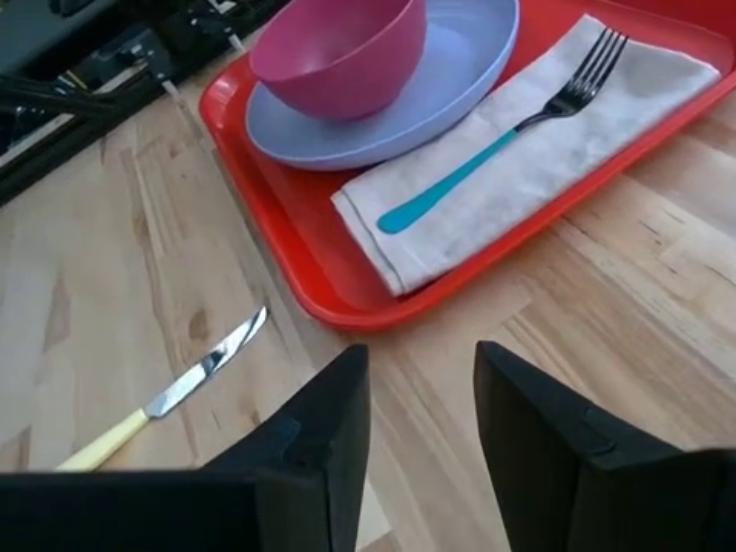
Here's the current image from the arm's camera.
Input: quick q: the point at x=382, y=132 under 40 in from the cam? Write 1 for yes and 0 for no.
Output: 1
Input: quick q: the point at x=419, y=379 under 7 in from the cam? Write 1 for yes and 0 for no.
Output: 0
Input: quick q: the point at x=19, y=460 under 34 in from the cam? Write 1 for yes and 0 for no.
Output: 1
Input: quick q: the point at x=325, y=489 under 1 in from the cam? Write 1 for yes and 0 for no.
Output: 0
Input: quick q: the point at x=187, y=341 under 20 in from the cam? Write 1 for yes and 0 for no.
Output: 1
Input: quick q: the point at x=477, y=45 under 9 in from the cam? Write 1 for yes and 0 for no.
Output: 0
